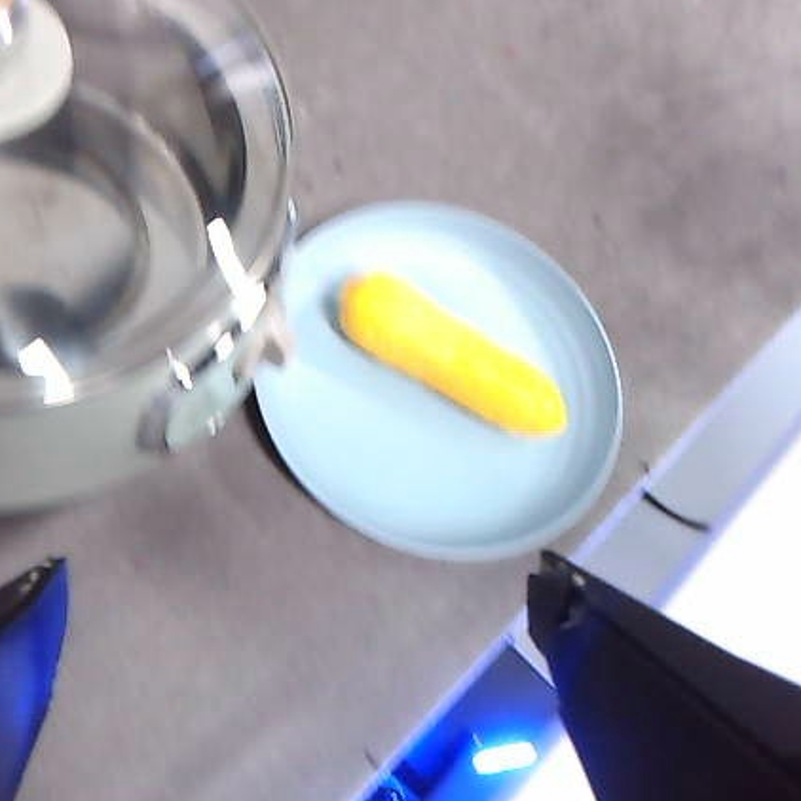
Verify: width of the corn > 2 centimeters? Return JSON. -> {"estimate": true}
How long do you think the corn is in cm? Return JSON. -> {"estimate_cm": 13.0}
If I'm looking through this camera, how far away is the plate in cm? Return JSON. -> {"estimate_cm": 43.2}
